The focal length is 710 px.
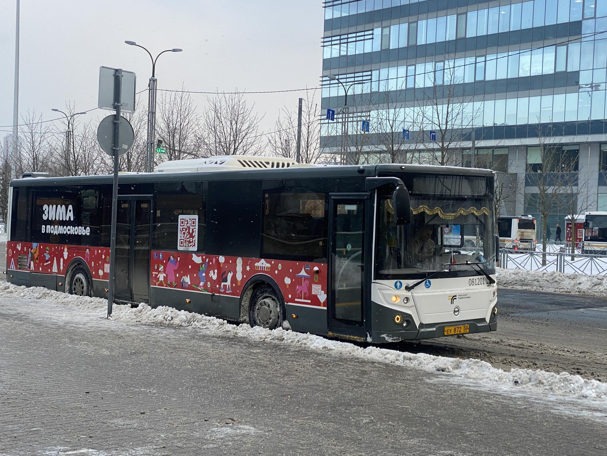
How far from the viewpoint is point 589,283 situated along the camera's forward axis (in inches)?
822

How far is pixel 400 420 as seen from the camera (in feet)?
20.7

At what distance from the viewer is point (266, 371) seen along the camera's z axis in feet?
27.0

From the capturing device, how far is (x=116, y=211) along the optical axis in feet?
41.0

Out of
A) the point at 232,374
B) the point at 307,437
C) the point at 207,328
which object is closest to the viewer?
the point at 307,437

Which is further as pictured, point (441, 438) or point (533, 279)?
point (533, 279)

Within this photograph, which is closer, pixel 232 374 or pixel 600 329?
pixel 232 374

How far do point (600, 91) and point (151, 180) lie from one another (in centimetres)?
4425

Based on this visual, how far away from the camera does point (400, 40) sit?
5963 cm

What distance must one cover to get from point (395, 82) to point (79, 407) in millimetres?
55220

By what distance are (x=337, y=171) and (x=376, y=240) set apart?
49.6 inches

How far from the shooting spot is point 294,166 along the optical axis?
37.7 ft

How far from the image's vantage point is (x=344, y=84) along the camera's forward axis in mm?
62658

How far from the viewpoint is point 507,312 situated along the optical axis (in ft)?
49.8

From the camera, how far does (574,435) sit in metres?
5.88

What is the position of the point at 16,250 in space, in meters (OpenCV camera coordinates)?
(-6.73, 0.53, 16.70)

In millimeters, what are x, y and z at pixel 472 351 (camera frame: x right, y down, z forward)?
(2425, 1766, 10243)

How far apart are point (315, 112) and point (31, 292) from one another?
20207 millimetres

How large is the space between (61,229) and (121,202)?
233 cm

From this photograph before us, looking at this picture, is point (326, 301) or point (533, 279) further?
point (533, 279)

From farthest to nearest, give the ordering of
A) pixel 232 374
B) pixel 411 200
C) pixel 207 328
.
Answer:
pixel 207 328
pixel 411 200
pixel 232 374

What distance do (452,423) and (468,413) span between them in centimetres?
39

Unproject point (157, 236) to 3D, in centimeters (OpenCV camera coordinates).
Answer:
(-267, 16, 1308)
